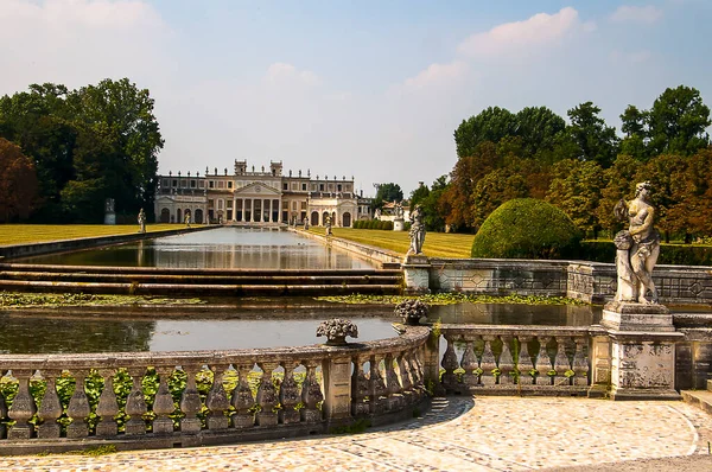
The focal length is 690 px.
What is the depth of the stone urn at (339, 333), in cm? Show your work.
Endpoints: (315, 332), (358, 331)
True span ≈ 40.3 cm
Apparent span = √((358 - 315)² + (332 - 331)²) = 43 px
Depth = focal length · true span / apparent span = 690 · 40.3 / 43 = 646.7 cm
